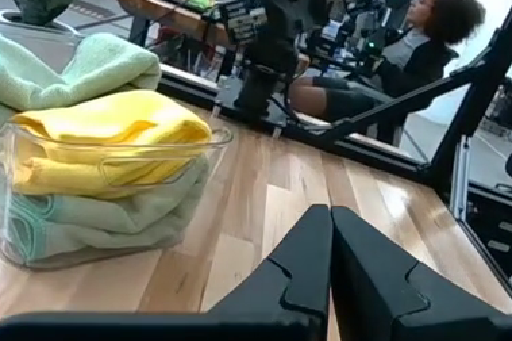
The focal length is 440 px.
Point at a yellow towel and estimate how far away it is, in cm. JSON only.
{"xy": [93, 154], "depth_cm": 30.7}
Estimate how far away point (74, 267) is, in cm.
32.7
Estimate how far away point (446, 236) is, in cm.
64.2
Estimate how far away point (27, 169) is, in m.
0.296
